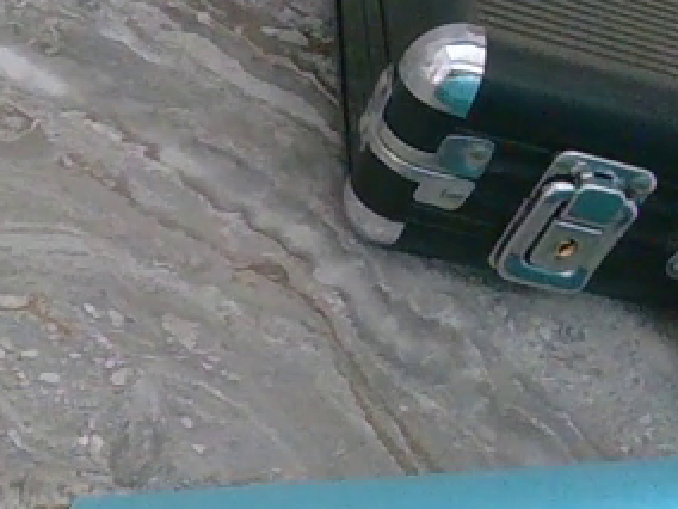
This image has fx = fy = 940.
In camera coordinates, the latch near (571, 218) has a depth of 23 cm.
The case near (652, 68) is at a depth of 23 cm.
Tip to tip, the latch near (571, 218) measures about 4 cm.
